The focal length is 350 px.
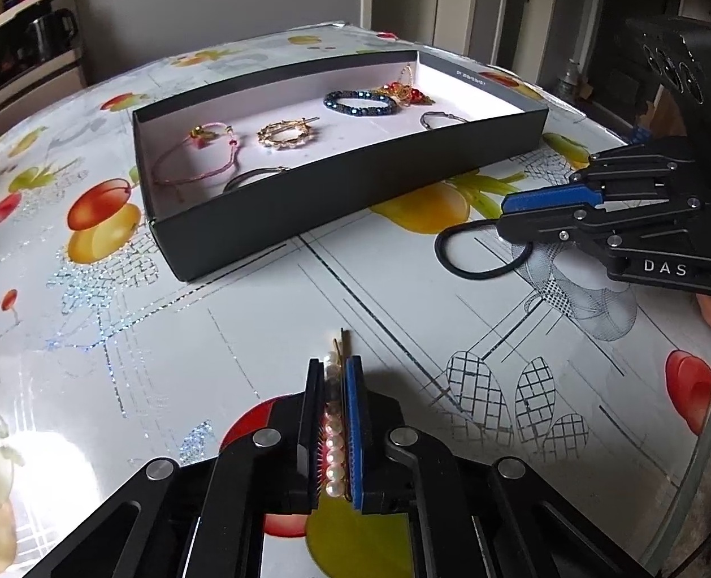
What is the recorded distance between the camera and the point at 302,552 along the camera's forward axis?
0.292ft

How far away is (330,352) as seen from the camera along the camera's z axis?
13.6 centimetres

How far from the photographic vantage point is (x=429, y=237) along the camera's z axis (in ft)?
0.596

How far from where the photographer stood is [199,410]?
0.119 m

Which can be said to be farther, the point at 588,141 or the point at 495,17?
the point at 495,17

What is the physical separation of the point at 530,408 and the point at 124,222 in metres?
0.244

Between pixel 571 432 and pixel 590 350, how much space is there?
4.5cm

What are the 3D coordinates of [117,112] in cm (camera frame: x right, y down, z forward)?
(-28.6, -21.6, 31.0)

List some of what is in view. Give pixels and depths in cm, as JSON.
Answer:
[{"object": "table", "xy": [111, 334], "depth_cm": 13.5}, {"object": "pearl hair clip", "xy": [334, 449], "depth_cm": 10.2}]

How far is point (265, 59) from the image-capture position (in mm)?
406

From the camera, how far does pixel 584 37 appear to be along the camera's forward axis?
7.574ft

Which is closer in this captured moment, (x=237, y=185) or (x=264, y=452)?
(x=264, y=452)

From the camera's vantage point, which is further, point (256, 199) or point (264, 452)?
point (256, 199)

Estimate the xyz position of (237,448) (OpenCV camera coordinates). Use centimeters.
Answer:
(-2.7, 3.8, 7.3)

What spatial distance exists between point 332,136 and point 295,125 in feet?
0.101

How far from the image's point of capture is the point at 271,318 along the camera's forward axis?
0.147 meters

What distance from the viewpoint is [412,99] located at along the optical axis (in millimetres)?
288

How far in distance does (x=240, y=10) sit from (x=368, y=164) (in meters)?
1.448
